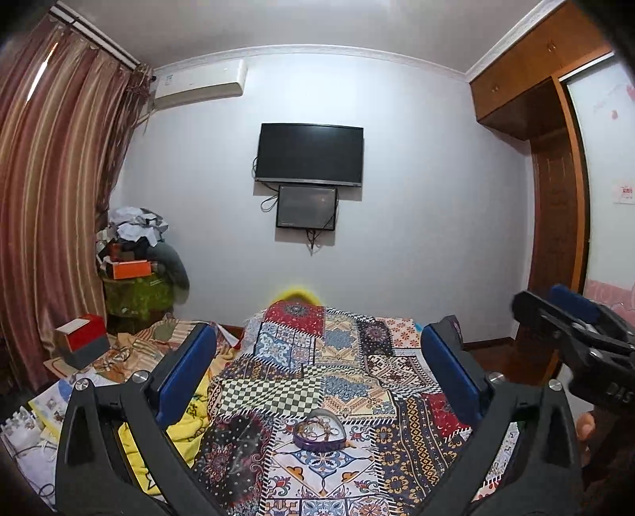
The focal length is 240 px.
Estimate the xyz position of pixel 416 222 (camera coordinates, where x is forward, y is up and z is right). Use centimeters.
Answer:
(167.5, 24.3, 71.5)

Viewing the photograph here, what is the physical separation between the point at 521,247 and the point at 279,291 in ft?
7.20

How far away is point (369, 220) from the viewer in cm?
167.5

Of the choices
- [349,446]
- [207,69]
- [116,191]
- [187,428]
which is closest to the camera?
[349,446]

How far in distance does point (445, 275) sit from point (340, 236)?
34.95 inches

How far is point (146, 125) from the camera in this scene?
1572mm

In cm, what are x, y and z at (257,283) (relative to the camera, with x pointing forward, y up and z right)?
(172.7, -20.3, -44.5)

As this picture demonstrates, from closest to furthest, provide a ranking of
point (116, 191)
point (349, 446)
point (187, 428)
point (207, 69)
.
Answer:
point (349, 446)
point (187, 428)
point (207, 69)
point (116, 191)

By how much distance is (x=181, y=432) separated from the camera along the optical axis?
0.38 m

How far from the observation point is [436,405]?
45.5 centimetres

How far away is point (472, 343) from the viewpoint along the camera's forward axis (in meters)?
1.81

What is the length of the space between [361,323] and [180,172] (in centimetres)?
170.4

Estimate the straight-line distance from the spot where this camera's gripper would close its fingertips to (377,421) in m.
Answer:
0.45

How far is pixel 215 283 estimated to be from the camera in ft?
5.65

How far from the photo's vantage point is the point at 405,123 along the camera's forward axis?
1594mm

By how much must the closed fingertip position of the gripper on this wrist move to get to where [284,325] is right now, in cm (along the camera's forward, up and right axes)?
(77.2, -23.3, -13.1)

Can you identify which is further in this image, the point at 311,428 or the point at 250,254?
the point at 250,254

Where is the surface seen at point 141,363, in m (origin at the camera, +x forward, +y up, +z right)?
(0.686, -0.414, -0.679)

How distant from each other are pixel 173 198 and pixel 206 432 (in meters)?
1.76

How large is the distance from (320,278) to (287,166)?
2.648ft

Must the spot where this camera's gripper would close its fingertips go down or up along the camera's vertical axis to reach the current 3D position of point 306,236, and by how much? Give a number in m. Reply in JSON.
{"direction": "up", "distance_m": 0.169}

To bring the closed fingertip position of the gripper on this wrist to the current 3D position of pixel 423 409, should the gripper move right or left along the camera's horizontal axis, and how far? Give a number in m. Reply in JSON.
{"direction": "right", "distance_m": 0.243}

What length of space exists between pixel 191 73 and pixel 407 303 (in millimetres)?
2571

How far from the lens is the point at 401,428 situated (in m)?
0.41

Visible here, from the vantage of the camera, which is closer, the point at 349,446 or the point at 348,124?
the point at 349,446

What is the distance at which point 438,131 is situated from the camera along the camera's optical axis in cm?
159.8
